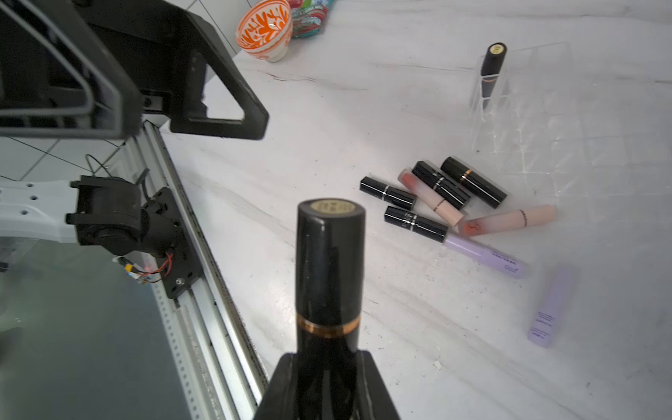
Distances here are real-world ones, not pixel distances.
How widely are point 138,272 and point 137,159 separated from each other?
258mm

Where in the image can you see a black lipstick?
[329,267]

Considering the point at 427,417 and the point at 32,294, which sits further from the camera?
the point at 32,294

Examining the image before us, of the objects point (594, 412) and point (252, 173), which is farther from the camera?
point (252, 173)

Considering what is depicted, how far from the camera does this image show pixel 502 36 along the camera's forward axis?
1.302 feet

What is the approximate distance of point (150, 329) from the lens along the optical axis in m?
0.403

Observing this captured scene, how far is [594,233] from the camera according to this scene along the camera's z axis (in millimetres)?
286

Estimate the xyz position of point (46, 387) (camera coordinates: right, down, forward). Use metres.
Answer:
(-0.512, 0.292, 0.424)

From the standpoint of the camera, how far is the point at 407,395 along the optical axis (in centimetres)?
28.2

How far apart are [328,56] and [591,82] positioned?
1.246 ft

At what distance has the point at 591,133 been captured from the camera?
1.047ft

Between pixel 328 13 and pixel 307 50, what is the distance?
8.7cm

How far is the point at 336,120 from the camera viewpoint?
1.417 feet

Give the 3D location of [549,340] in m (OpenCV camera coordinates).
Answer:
(0.214, 0.122, 0.265)

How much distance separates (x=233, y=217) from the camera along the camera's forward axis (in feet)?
1.407

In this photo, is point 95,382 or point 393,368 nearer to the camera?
point 393,368

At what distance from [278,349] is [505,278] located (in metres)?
0.289

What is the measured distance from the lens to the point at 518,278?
0.283m
